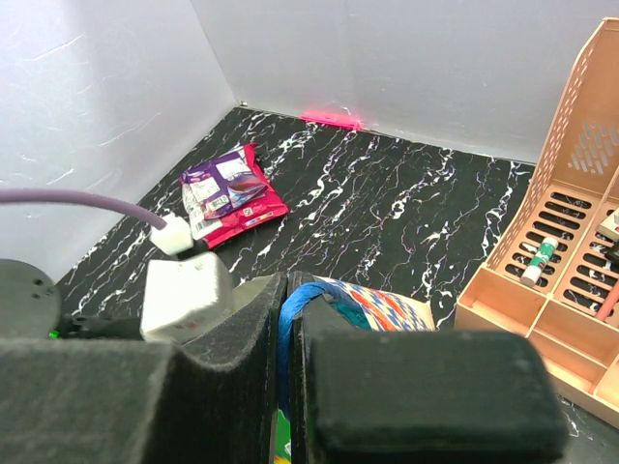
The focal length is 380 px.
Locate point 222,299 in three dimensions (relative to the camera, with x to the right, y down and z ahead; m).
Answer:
(-0.049, 0.036, 0.216)

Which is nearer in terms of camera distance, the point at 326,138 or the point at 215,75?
the point at 326,138

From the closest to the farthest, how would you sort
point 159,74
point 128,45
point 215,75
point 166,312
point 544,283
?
point 166,312
point 544,283
point 128,45
point 159,74
point 215,75

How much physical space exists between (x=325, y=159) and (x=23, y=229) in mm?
615

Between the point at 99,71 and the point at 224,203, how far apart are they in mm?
379

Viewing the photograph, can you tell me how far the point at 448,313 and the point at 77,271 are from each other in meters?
0.73

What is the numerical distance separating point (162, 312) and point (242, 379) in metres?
0.16

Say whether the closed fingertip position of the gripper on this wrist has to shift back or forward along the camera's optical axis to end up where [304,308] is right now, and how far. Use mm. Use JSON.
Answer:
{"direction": "back", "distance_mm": 43}

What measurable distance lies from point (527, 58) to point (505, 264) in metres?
0.32

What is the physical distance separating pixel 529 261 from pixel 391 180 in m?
0.28

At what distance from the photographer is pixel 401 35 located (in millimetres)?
657

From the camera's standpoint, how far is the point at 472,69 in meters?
0.63

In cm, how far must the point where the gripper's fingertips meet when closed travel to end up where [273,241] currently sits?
56.2

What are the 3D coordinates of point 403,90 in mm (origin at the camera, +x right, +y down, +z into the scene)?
(181, -281, 732)

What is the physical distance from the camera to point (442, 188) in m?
0.69

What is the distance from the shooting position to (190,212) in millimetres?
755

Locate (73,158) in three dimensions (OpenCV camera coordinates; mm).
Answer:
(-481, -157, 763)

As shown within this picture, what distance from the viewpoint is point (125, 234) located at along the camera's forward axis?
824 millimetres

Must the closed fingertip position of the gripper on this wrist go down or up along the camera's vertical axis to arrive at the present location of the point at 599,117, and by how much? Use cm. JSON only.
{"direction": "up", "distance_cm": 17.4}

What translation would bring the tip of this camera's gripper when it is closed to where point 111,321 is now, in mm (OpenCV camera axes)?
(-134, 45, 121)

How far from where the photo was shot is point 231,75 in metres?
0.98

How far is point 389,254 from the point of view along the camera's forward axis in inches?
24.72

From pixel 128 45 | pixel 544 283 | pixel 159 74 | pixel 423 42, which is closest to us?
pixel 544 283

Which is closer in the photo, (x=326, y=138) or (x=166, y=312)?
(x=166, y=312)

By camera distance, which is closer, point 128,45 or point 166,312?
point 166,312

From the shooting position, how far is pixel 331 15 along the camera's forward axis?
707mm

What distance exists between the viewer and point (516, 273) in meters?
0.55
